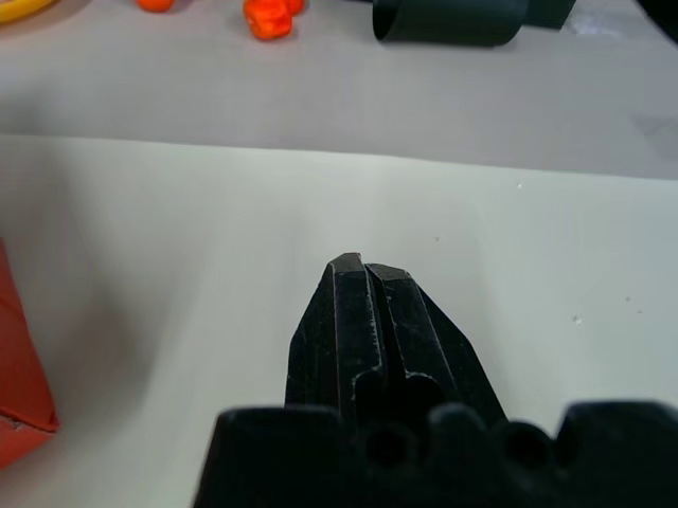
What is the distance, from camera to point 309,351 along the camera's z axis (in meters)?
0.066

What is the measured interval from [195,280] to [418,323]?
12.4 cm

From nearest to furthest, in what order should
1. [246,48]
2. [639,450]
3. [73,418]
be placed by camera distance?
[639,450]
[73,418]
[246,48]

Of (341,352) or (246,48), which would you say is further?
(246,48)

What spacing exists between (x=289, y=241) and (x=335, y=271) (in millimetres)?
109

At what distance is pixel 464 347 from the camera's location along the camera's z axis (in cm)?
6.8

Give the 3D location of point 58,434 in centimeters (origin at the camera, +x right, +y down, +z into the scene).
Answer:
(-8.6, 5.7, 13.0)

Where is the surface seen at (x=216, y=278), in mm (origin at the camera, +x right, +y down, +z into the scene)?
(-48, 10, 173)

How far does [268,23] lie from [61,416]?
10.83 inches

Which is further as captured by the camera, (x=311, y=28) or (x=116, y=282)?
(x=311, y=28)

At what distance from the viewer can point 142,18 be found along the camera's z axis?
0.317m

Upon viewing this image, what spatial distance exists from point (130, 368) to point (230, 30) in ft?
0.888

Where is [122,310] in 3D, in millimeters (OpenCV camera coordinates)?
(-81, 22, 159)

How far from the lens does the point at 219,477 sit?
0.163 feet

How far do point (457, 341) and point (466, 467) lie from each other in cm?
2.0

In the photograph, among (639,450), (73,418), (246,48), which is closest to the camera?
(639,450)

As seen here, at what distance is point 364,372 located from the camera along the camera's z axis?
61 mm

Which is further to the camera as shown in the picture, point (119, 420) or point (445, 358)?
point (119, 420)

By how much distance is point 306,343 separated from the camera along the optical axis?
0.068 meters

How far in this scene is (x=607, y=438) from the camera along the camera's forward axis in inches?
2.07

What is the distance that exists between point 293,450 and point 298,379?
13 millimetres

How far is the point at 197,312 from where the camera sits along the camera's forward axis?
6.41 inches

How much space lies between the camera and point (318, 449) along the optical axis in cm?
5.2
